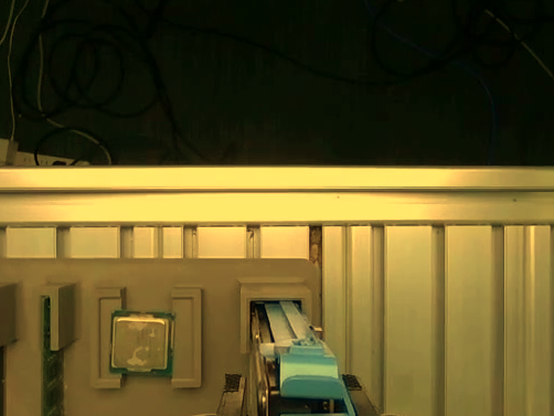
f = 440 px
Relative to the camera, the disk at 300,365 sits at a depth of 13 centimeters.
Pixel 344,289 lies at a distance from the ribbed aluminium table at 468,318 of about 8 centimeters.
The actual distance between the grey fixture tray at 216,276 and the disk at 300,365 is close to 15 centimeters.
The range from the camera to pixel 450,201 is 29 centimeters.
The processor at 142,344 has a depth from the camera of 25 centimeters.
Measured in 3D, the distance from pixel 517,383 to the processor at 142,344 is 24 centimeters.
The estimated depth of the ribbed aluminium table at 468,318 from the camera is 28 centimeters.
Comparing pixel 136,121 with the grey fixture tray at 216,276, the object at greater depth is pixel 136,121.
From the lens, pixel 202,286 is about 26 centimeters away.
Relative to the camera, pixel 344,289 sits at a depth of 28 centimeters.
